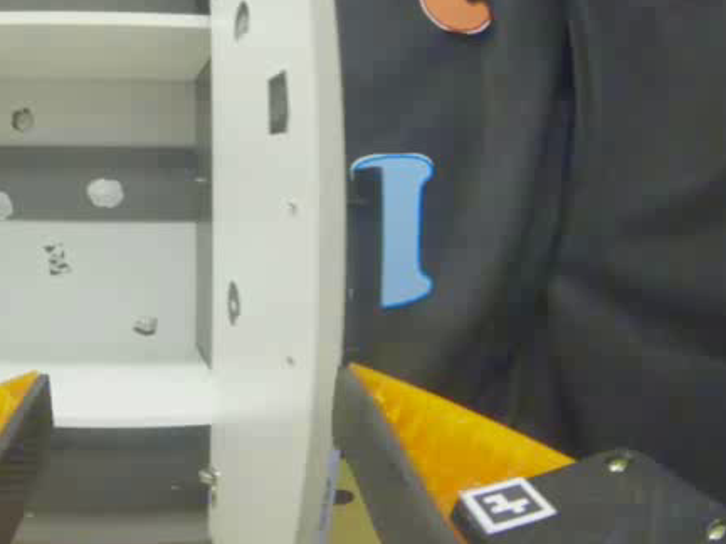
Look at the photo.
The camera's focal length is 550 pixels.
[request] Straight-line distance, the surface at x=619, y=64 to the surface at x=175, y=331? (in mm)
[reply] Around 1003 mm
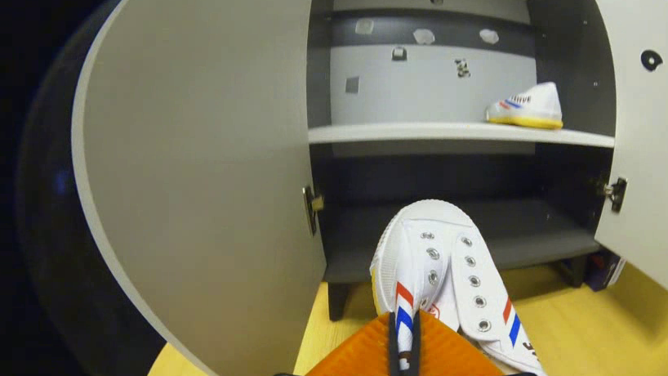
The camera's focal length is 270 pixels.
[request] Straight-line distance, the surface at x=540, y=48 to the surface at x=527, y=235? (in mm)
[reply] Around 483 mm
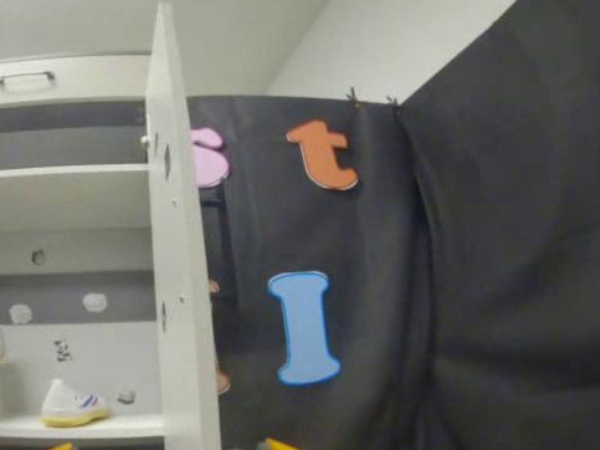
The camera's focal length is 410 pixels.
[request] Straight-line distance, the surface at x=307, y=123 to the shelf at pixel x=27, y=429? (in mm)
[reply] Around 1182 mm
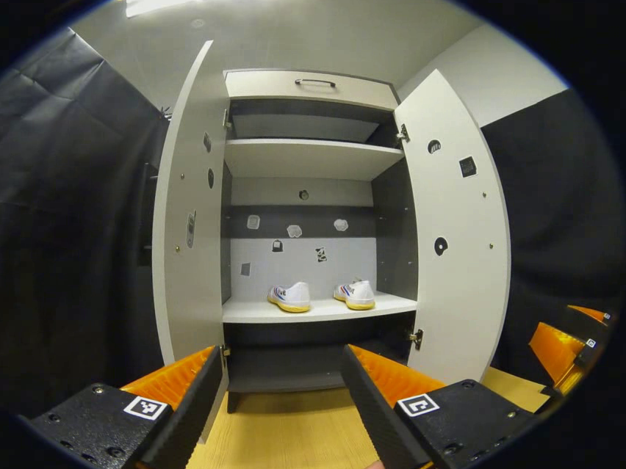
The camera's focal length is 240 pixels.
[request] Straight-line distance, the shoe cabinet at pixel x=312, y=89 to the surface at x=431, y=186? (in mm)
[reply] Around 410 mm
